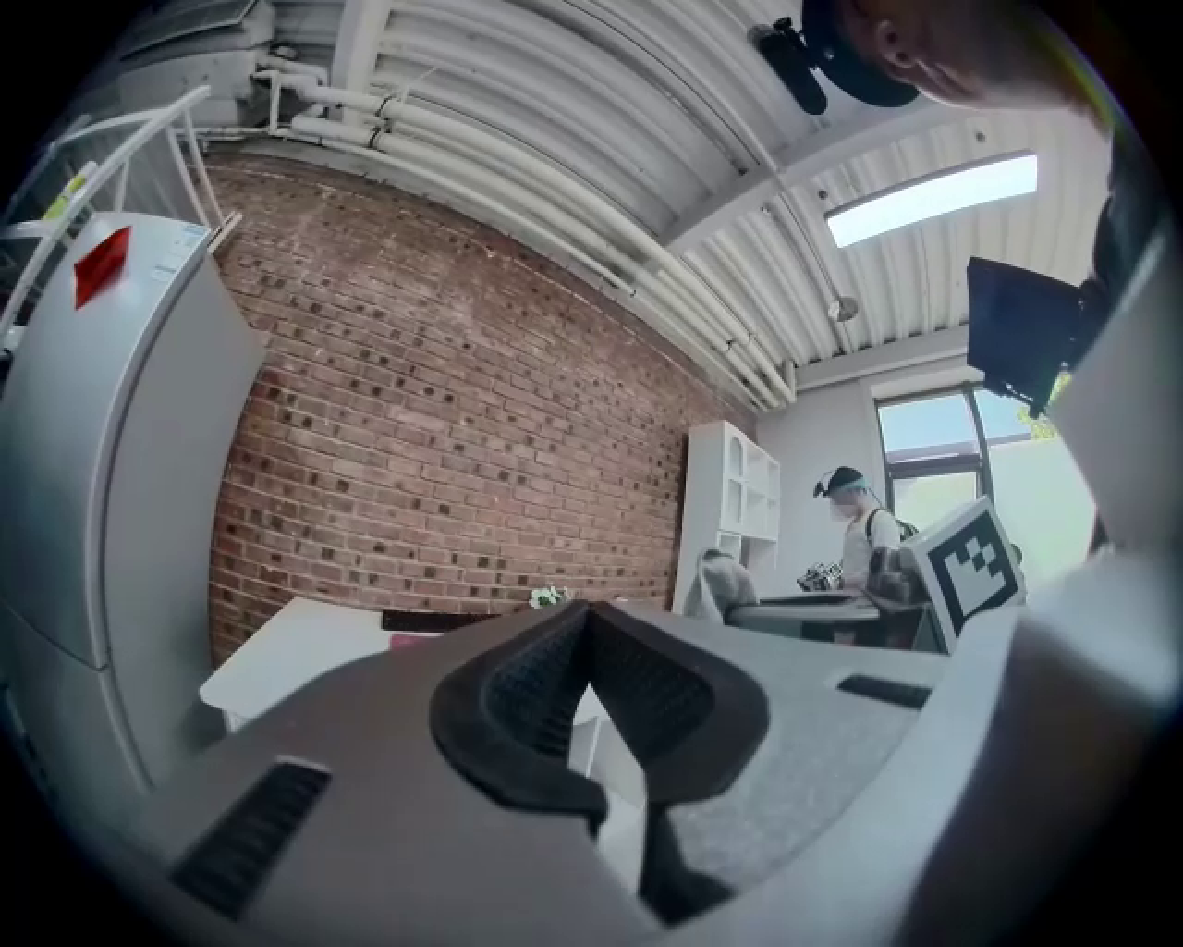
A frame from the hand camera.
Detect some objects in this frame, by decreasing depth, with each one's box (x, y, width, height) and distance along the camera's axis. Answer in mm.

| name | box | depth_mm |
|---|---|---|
| white bookshelf | [675, 422, 105, 190] | 1596 |
| potted plant | [529, 586, 46, 23] | 970 |

